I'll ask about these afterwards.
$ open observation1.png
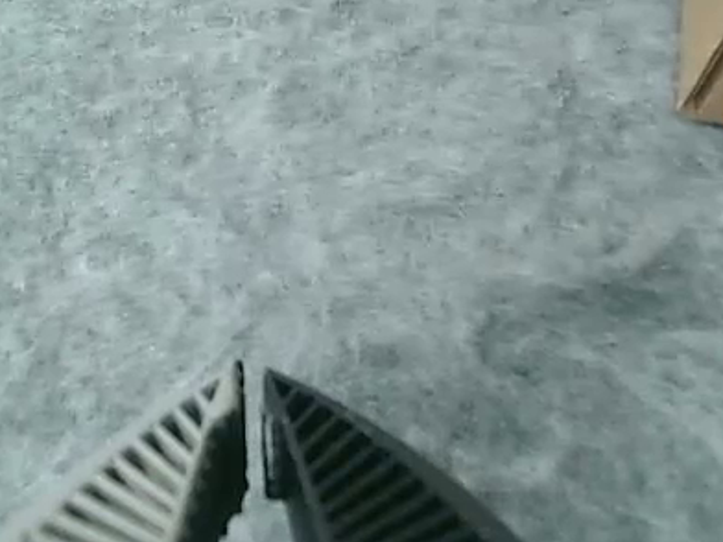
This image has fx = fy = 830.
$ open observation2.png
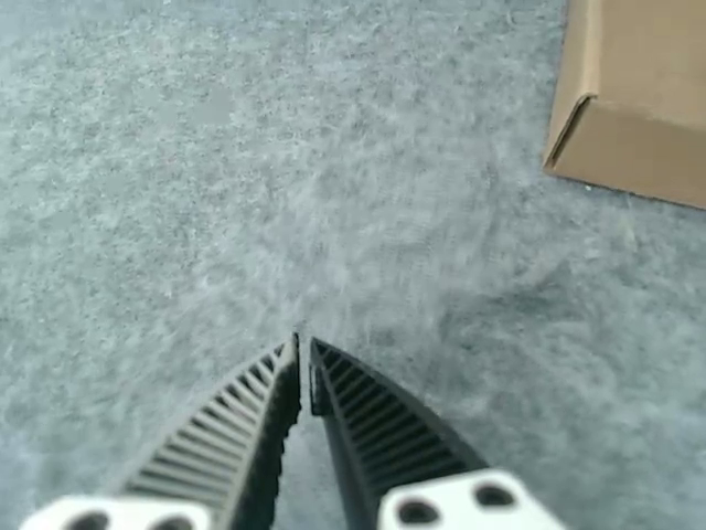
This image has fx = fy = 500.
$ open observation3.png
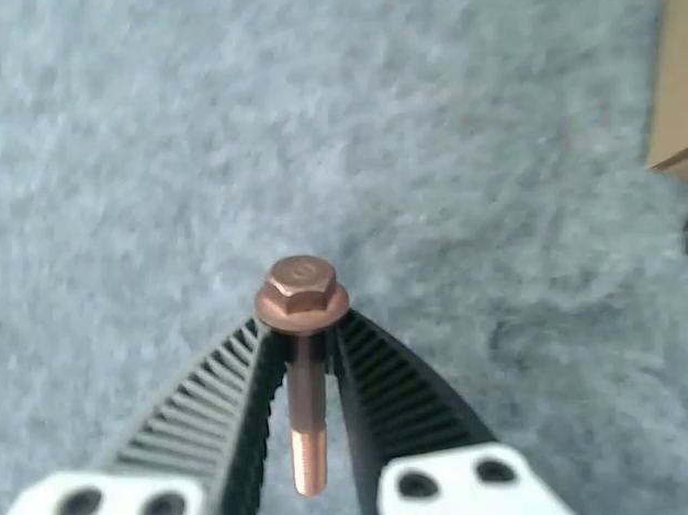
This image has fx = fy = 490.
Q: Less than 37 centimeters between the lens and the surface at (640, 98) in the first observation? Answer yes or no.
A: Yes.
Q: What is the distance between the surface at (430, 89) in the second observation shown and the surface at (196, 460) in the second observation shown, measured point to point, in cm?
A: About 18.6 centimeters.
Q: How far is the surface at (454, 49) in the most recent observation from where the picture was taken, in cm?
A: About 19.7 centimeters.
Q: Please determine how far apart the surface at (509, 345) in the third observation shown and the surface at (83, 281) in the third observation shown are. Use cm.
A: About 16.5 centimeters apart.
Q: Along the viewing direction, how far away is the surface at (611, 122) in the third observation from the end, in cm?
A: 21.6 centimeters, roughly.
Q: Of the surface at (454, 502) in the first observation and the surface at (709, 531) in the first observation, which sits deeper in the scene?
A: Looks like the surface at (709, 531) in the first observation.
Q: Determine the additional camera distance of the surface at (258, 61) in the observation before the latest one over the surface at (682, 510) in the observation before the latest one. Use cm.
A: by 8.1 centimeters
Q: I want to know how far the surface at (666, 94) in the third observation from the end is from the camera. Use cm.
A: I'd say 22.1 centimeters.
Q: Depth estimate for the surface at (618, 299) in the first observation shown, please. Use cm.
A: Its depth is about 19.3 centimeters.
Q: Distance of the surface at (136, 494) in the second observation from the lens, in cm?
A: 7.8 centimeters, roughly.
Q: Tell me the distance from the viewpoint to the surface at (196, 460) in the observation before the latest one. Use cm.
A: Its depth is about 8.4 centimeters.
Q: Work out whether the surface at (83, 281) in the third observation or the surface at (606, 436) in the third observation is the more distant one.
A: The surface at (83, 281) in the third observation is more distant.
